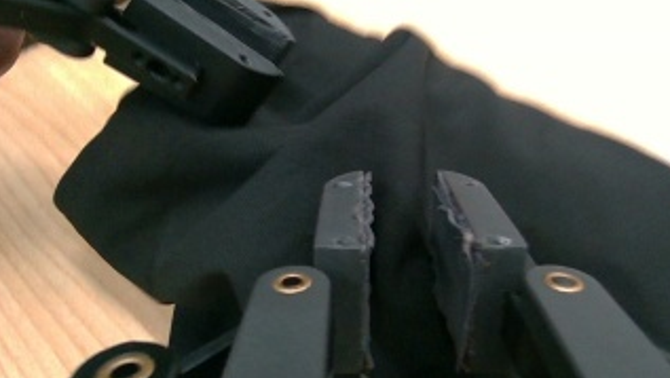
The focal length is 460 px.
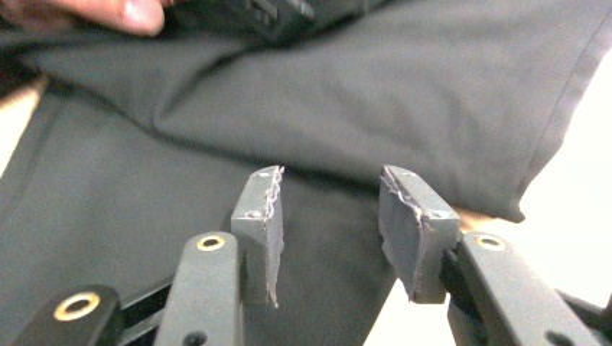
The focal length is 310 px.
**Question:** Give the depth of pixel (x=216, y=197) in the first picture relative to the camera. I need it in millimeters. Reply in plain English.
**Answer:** Pixel (x=216, y=197) in the first picture sits about 126 mm away.

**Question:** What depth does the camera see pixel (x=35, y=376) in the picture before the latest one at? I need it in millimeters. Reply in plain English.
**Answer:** That's 165 mm.

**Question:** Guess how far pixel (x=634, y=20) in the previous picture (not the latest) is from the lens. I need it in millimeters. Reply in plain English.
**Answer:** Depth: 247 mm.

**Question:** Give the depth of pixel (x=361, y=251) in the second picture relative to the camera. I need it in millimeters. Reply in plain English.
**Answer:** That's 114 mm.

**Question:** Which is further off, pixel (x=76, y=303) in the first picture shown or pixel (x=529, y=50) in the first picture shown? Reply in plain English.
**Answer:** The more distant is pixel (x=529, y=50) in the first picture shown.

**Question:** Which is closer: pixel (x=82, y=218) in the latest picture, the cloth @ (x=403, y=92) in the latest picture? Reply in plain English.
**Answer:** It looks like pixel (x=82, y=218) in the latest picture is nearer.

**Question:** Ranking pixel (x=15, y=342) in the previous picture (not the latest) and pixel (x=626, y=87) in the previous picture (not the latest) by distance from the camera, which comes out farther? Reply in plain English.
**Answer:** It would be pixel (x=626, y=87) in the previous picture (not the latest).

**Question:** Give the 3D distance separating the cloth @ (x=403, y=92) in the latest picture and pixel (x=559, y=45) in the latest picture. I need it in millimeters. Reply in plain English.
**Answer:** About 97 mm, straight-line.

